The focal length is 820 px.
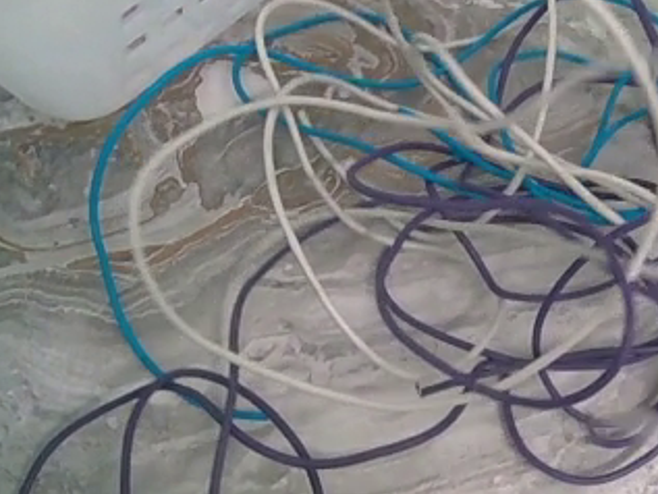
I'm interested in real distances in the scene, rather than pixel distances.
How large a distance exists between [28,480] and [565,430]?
119 mm

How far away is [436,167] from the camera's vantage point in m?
0.209

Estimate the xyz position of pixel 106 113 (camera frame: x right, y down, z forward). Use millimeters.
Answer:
(-52, -31, 203)

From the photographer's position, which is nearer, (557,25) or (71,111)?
(71,111)

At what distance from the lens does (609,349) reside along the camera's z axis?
191 millimetres

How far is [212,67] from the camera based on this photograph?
0.725 ft

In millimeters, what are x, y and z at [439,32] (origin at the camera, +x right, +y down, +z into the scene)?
(31, -59, 228)

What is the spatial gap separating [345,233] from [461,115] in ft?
0.152

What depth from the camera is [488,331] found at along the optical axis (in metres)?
0.193

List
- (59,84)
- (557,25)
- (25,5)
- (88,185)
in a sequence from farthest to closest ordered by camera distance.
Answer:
(557,25), (88,185), (59,84), (25,5)

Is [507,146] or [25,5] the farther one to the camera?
[507,146]

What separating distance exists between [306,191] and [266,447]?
0.211 ft

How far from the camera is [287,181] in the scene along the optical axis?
0.684ft

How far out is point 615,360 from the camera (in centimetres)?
18.8

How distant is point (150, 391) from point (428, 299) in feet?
0.222

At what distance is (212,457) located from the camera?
0.181m

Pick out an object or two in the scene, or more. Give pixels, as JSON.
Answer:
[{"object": "cables", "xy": [519, 262]}]

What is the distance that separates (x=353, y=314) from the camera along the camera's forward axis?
194mm
